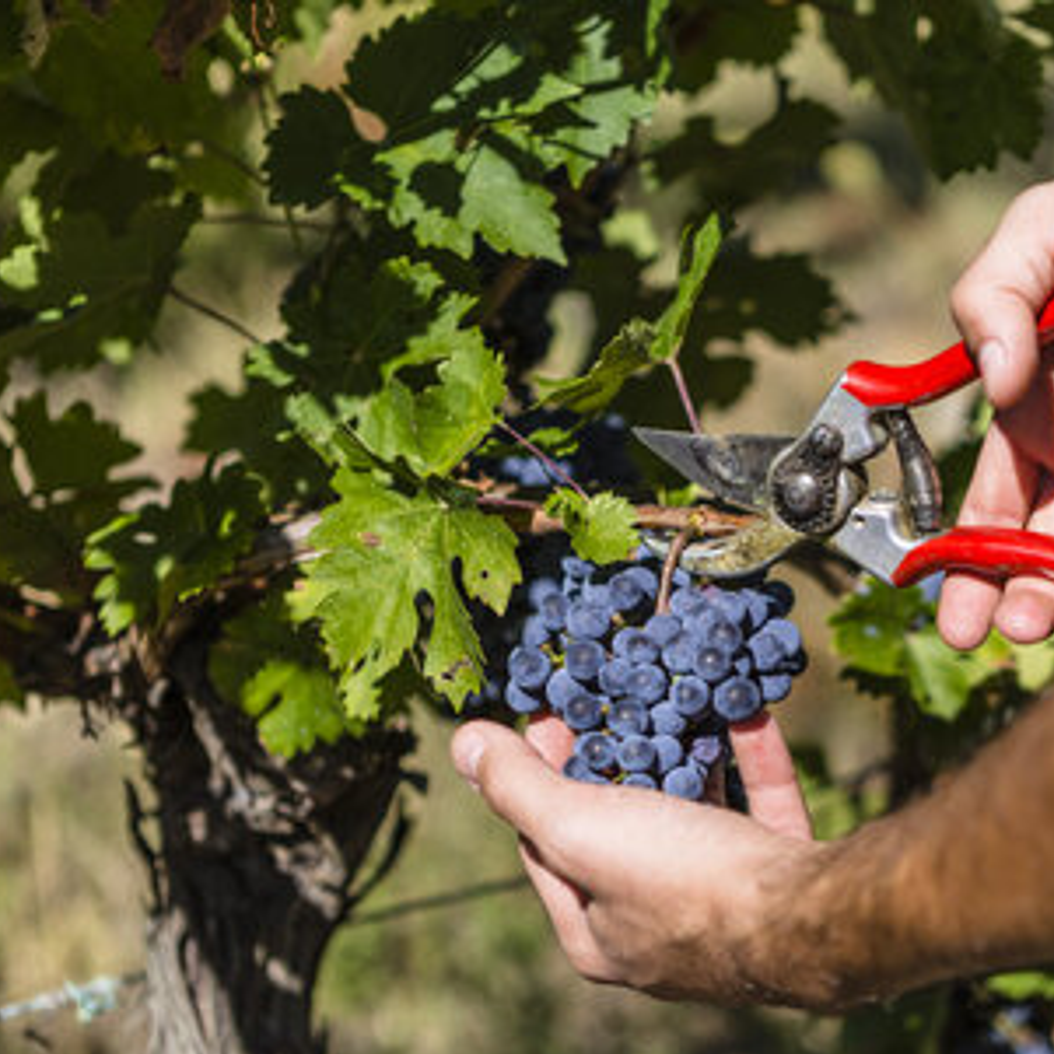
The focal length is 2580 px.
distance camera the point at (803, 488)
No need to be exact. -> about 90 centimetres
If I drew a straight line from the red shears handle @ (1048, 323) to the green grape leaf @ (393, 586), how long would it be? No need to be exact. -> about 24 centimetres
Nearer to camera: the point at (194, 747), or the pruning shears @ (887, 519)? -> the pruning shears @ (887, 519)
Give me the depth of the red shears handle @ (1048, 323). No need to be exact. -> about 87 centimetres
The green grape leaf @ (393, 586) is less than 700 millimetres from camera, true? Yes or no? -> no
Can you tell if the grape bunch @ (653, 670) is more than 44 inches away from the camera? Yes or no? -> no
